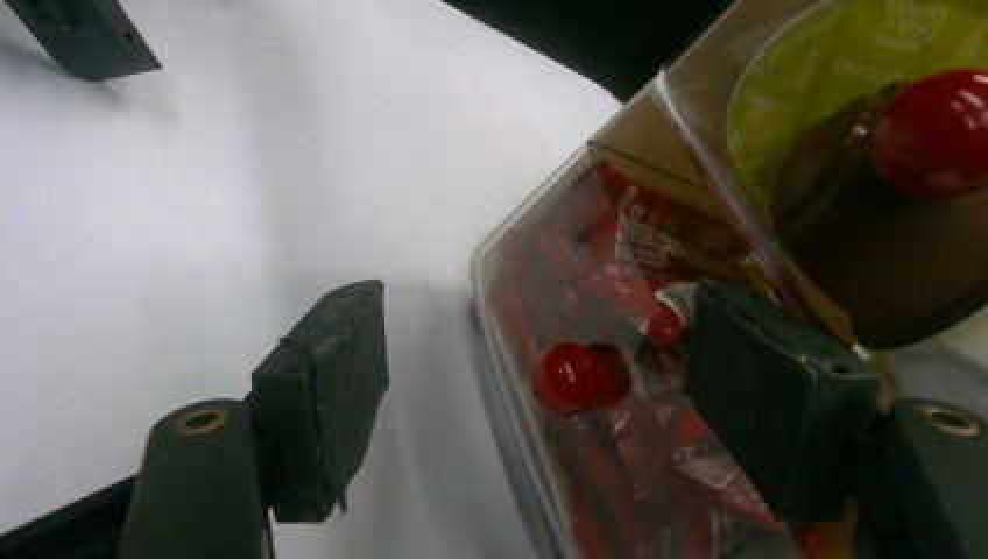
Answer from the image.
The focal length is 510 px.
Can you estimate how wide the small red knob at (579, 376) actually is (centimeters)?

around 1.6 cm

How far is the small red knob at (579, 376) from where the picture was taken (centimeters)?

around 11.8 cm

